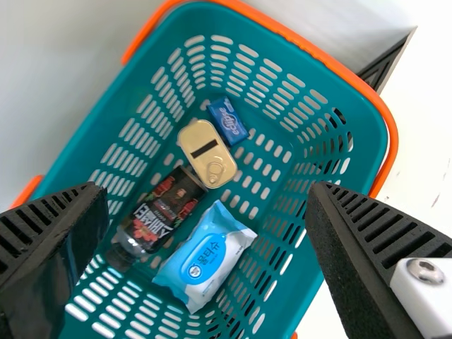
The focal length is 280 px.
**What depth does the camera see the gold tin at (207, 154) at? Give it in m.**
approx. 0.405 m

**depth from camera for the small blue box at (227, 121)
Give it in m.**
approx. 0.437 m

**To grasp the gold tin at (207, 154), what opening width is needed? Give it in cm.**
approx. 5.9 cm

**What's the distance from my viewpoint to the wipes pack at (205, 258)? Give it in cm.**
approx. 38.3 cm

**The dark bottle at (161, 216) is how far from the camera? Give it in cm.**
approx. 37.0 cm

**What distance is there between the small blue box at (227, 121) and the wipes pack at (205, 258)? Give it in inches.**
approx. 8.2 in

